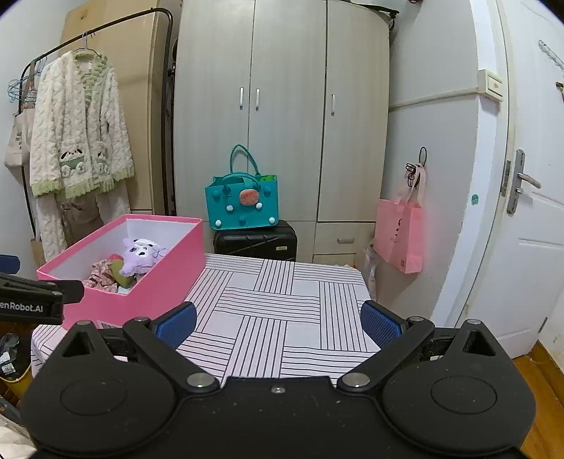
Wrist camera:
Between the box at pixel column 169, row 281 and the knitted cardigan at pixel column 79, row 152, how far is it? That's roughly 86.5 cm.
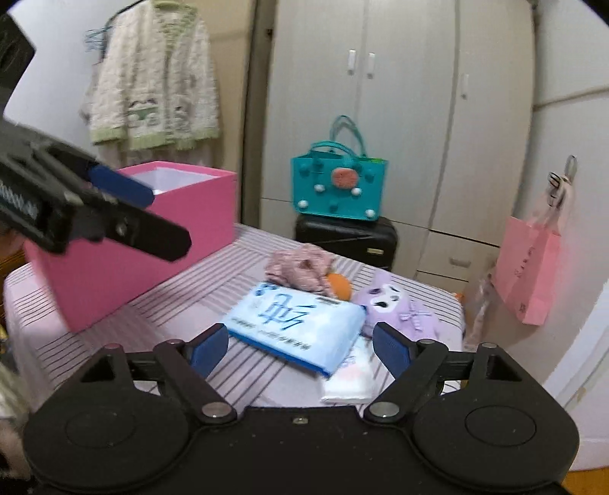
Between the pink floral cloth at pixel column 301, row 269 and the orange soft ball at pixel column 339, row 282, how far is it? That's roughly 4.7 cm.
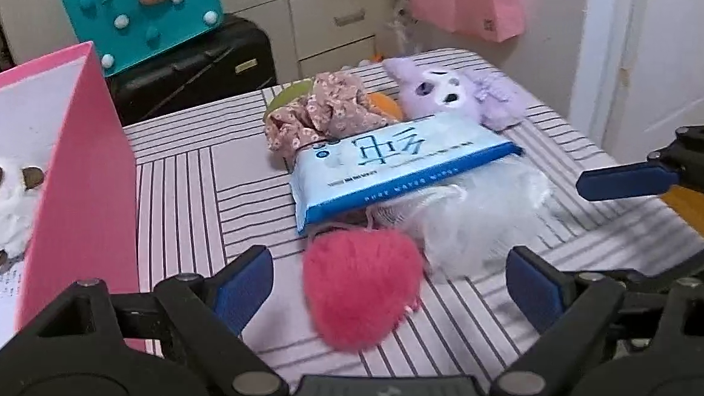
Between the pink box at pixel column 46, row 113 and the red pompom at pixel column 363, row 277, how far is it? That's roughly 27.6 cm.
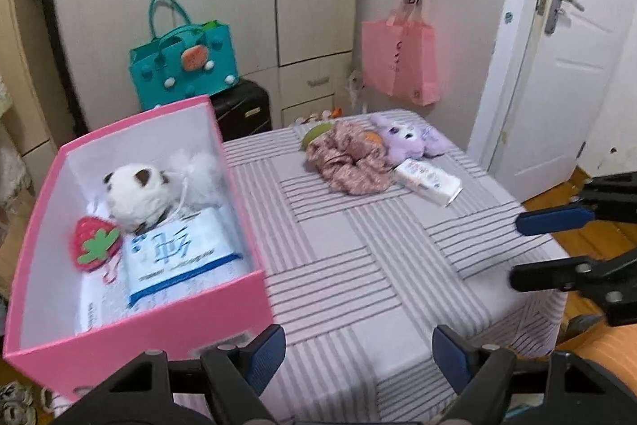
Between the black suitcase at pixel column 241, row 106 and the teal felt bag at pixel column 191, row 61, how far is it? That's roughly 21.3 cm.
